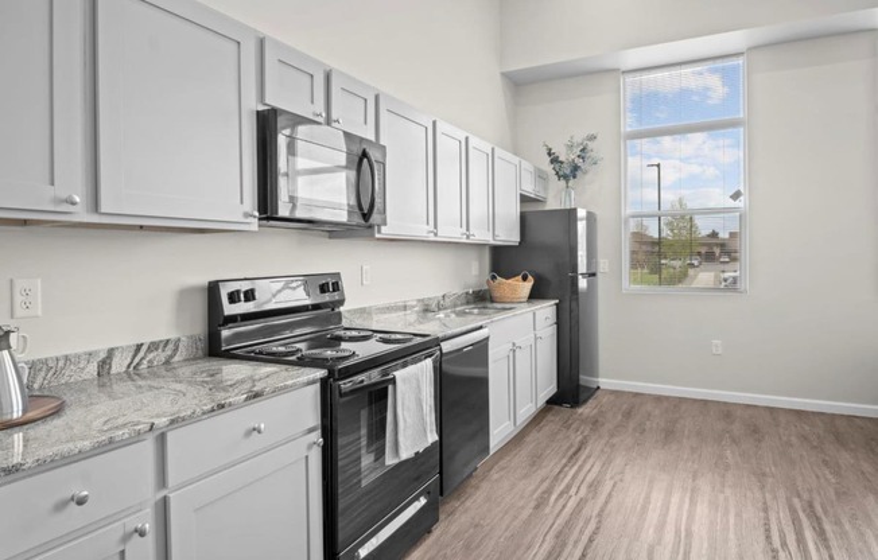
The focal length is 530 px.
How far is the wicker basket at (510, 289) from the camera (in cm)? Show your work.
Edge pixels: (486, 283), (534, 282)
Physical size ≈ 38.0 cm
Size in the image = √((534 - 486)² + (283 - 282)²) = 48 px
Distance from the camera = focal length · physical size / size in the image = 530 · 38.0 / 48 = 419.6 cm
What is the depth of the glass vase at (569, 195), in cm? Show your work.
Edge pixels: (567, 182), (568, 208)
Physical size ≈ 24.5 cm
Size in the image = √((568 - 567)² + (208 - 182)²) = 26 px
Distance from the camera = focal length · physical size / size in the image = 530 · 24.5 / 26 = 499.4 cm
